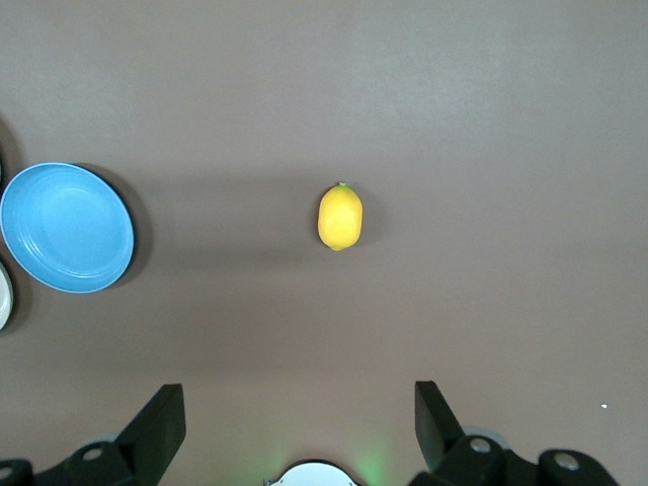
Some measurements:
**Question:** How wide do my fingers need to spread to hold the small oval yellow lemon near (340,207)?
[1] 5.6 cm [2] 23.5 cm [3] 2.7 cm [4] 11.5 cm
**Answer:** [1] 5.6 cm

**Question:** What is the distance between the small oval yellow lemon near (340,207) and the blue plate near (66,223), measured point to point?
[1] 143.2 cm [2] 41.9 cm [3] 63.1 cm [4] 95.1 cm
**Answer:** [2] 41.9 cm

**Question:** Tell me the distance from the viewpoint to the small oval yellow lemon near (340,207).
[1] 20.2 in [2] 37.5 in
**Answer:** [1] 20.2 in

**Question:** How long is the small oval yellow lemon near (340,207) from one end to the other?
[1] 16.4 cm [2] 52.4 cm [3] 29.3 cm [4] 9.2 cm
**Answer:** [4] 9.2 cm

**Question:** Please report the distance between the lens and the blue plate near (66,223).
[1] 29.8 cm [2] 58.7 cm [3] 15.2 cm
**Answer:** [2] 58.7 cm

